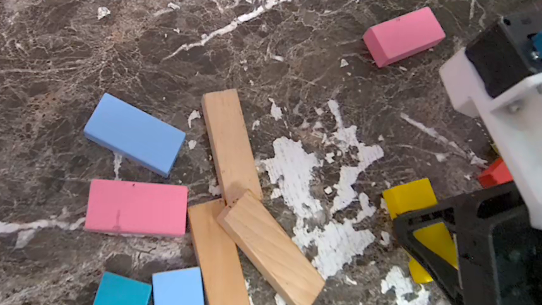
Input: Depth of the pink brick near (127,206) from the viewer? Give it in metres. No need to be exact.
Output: 0.26 metres
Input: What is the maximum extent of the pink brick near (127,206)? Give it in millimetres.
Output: 60 millimetres
